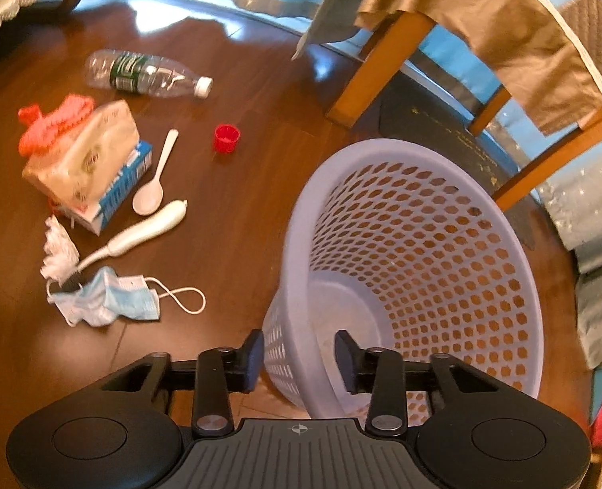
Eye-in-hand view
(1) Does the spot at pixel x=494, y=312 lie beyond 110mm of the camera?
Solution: Yes.
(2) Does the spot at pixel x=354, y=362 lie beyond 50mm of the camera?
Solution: Yes.
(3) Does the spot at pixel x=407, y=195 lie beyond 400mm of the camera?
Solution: No.
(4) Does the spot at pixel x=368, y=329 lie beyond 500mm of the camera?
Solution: No.
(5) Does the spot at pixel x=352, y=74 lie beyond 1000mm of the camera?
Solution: No.
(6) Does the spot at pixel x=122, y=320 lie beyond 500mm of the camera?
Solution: No.
